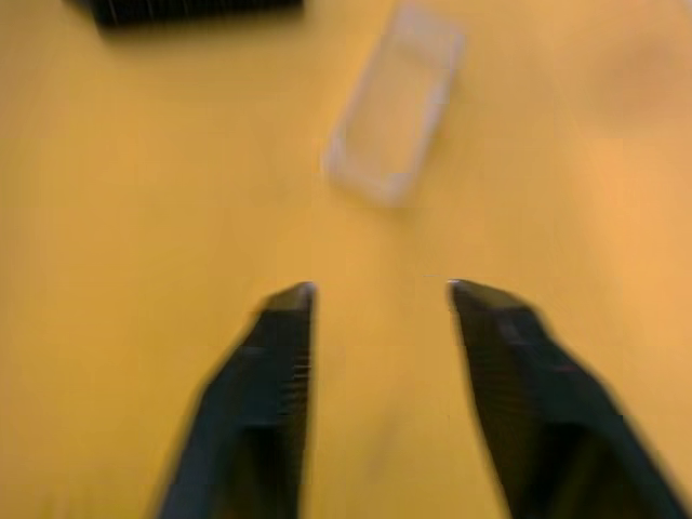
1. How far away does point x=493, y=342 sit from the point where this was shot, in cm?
7.4 cm
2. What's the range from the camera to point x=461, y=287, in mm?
99 mm
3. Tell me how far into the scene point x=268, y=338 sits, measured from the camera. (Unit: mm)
71 mm
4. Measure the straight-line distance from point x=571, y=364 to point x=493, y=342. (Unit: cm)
1.3 cm
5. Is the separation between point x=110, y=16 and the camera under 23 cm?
Yes
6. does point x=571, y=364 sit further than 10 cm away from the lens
No
